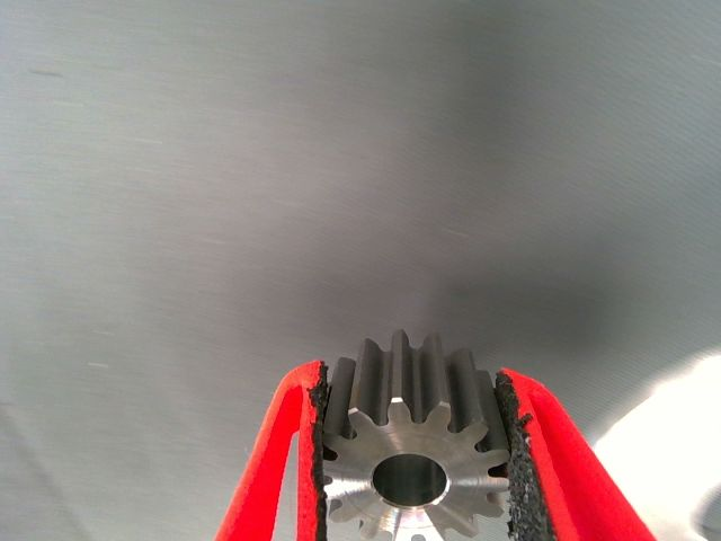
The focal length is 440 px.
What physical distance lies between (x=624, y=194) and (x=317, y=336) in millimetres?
88

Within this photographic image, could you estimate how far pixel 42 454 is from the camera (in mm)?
156

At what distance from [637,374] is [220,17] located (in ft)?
0.475

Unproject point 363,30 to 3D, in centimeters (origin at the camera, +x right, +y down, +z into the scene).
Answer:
(-0.1, -5.1, 9.1)

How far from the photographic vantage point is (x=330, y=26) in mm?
91

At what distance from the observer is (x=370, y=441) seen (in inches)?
3.19

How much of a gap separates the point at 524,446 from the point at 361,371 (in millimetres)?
32

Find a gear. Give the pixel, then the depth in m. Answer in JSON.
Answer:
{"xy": [411, 468], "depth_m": 0.089}

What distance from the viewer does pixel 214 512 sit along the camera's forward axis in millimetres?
168

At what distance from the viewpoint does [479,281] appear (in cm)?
11.7

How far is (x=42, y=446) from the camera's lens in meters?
0.154

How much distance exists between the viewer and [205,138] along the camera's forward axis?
10.3 centimetres

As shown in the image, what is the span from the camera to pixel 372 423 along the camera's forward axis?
0.079 metres

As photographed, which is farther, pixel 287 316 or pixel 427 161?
pixel 287 316

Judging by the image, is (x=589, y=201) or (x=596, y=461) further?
(x=589, y=201)

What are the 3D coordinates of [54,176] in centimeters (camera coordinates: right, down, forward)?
(-7.8, -2.5, 10.8)

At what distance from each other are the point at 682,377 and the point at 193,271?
142 mm
